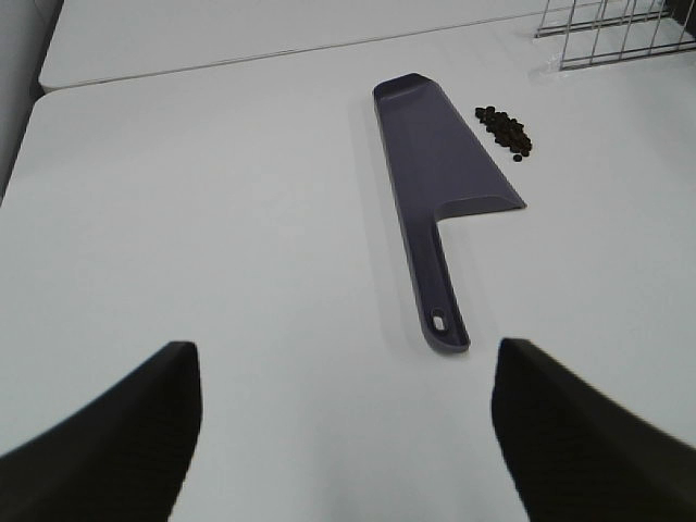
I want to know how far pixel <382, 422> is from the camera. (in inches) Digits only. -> 14.7
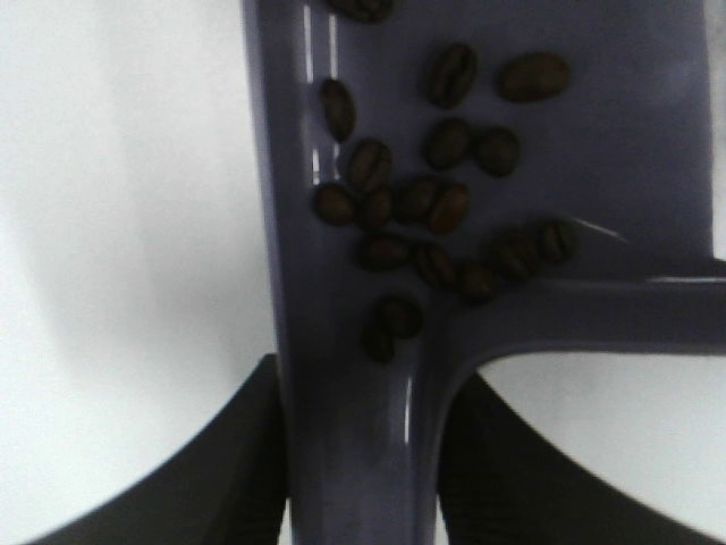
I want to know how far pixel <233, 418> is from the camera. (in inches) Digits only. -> 3.5
